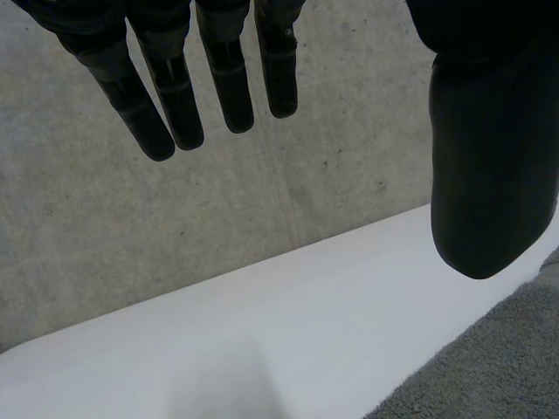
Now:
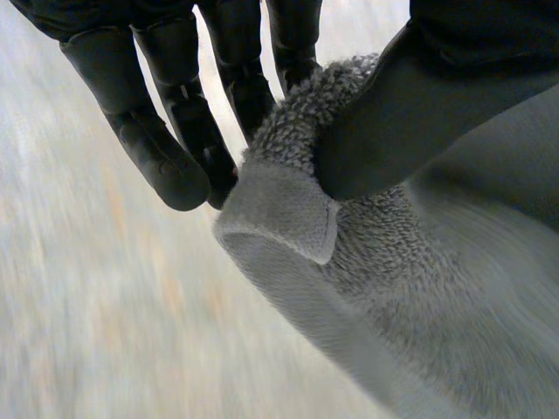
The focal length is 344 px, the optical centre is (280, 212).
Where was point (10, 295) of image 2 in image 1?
out of view
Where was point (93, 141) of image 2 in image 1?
out of view
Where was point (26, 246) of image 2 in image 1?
out of view
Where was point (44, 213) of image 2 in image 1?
out of view
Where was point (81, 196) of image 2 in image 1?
out of view
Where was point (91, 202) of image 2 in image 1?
out of view
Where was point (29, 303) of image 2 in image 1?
out of view
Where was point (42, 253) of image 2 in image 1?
out of view
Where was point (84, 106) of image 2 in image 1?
out of view
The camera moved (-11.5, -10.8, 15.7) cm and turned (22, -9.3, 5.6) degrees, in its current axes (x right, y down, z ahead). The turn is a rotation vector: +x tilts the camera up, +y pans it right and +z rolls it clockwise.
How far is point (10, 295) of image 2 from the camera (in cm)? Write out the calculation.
Match in image 1: out of view, so can't triangulate
Depth by eye ≈ 46.2 cm
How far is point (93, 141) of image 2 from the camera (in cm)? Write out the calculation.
Match in image 1: out of view, so can't triangulate
Depth by eye ≈ 52.5 cm
